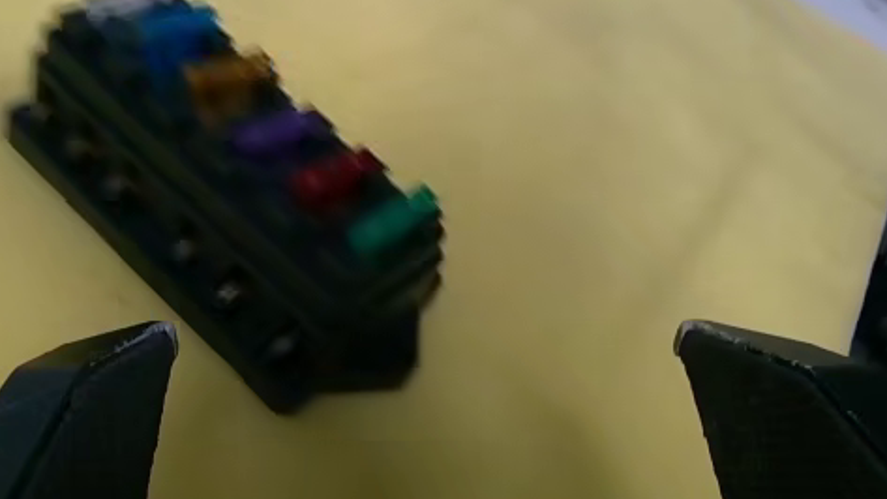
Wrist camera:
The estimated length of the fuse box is 4 inches.
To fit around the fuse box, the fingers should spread 2 inches.
